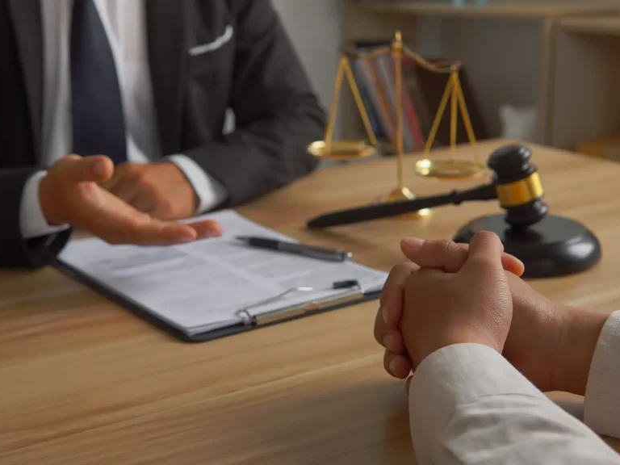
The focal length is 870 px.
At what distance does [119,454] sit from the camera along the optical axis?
0.63 m

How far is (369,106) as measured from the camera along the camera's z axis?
3.10 metres

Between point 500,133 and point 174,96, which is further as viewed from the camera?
point 500,133

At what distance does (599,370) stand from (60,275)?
0.63 meters

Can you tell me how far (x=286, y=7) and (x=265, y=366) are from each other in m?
2.70

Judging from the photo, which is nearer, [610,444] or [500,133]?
[610,444]

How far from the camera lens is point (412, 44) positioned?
3.34 m

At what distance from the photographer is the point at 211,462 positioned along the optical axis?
24.2 inches

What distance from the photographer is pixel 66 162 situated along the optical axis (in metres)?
1.04

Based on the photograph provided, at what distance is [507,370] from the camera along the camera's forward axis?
626 millimetres

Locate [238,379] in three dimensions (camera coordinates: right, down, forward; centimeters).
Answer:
(-6, 13, 75)

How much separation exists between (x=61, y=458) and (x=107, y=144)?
3.21 feet

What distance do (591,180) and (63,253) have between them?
32.5 inches

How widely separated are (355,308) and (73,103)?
837 mm

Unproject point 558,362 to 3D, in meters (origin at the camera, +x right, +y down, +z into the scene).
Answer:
(0.20, 0.11, 0.72)

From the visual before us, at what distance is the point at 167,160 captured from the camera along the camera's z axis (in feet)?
4.25

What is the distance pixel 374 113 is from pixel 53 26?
5.67 ft

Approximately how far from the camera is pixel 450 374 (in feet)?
2.05

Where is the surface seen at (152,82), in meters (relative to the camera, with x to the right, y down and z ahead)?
(-0.29, -0.27, 1.59)

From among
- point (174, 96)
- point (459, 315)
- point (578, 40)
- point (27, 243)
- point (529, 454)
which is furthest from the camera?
point (578, 40)

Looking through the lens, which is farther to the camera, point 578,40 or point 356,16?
point 356,16

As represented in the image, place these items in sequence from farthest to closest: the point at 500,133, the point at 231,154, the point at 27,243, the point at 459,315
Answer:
the point at 500,133
the point at 231,154
the point at 27,243
the point at 459,315

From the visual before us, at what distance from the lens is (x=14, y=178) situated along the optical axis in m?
1.11
